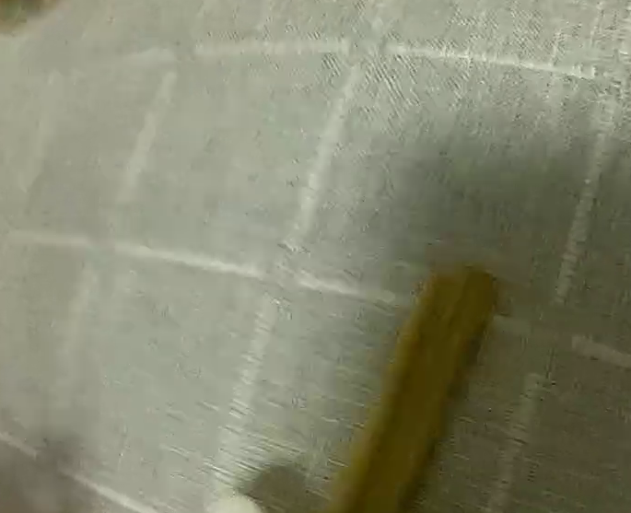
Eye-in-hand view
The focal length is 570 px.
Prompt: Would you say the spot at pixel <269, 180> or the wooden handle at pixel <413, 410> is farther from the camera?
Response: The spot at pixel <269, 180>

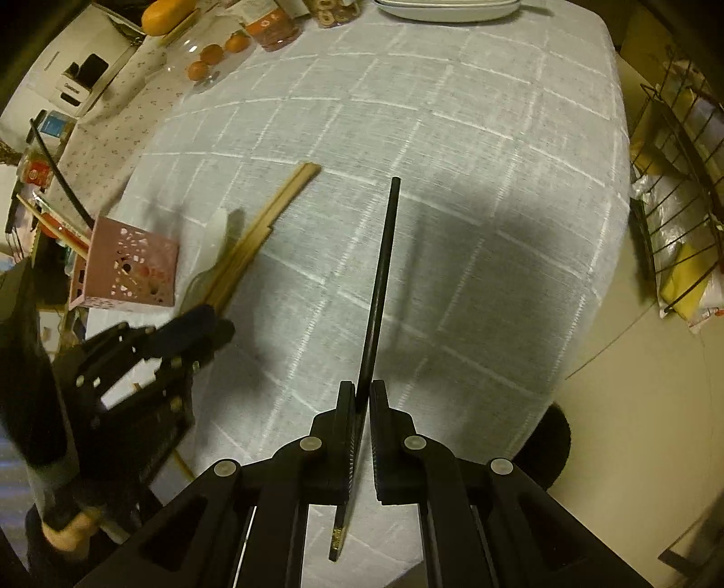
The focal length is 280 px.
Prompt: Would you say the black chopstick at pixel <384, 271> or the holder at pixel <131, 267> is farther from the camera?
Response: The holder

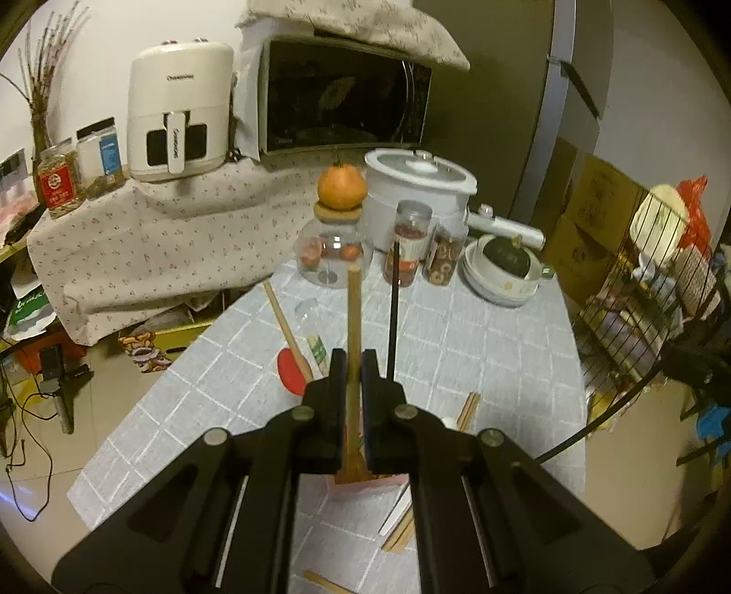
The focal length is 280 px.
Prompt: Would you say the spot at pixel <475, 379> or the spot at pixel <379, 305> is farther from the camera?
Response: The spot at pixel <379, 305>

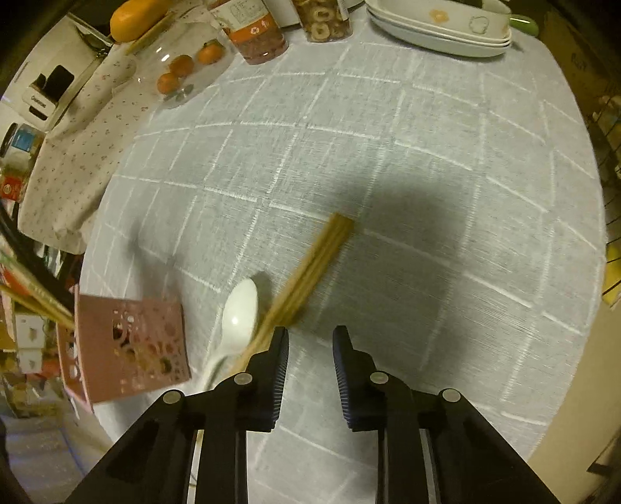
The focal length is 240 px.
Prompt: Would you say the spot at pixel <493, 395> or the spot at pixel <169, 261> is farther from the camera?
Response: The spot at pixel <169, 261>

